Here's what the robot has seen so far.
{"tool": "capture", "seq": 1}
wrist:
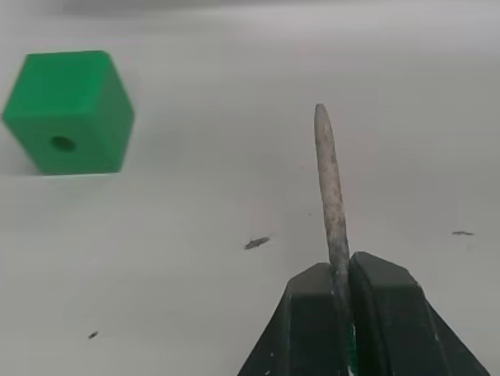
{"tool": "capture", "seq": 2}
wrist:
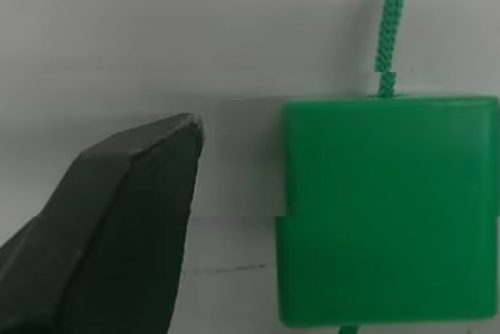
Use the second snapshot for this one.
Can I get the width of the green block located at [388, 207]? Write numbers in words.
Three centimetres.
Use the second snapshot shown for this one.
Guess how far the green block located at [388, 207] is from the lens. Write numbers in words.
Nine centimetres.
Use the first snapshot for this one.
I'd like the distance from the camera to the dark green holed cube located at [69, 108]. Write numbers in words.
Fourteen centimetres.
